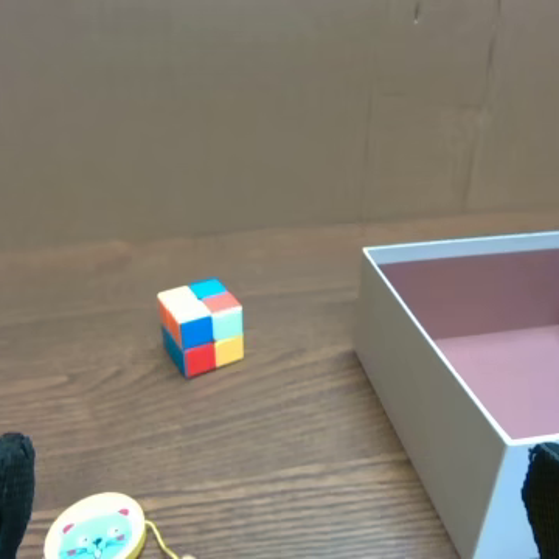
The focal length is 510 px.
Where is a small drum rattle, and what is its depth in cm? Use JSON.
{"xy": [100, 528], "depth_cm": 25.9}
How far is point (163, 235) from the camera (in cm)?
60.6
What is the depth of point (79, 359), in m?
0.399
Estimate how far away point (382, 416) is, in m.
0.345
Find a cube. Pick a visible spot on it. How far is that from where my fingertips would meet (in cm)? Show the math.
Where the fingertips would meet: at (277, 459), depth ≈ 9.5 cm
Cube: at (199, 308), depth ≈ 37.0 cm
Ahead = object depth - fingertip depth = 37.0 - 9.5 = 27.5 cm
Right of the fingertips ≈ -6.0 cm
Down from the fingertips ≈ -1.4 cm
Straight-line distance = √(ahead² + right² + down²) = √(27.5² + (-6.0)² + (-1.4)²) = 28.2 cm
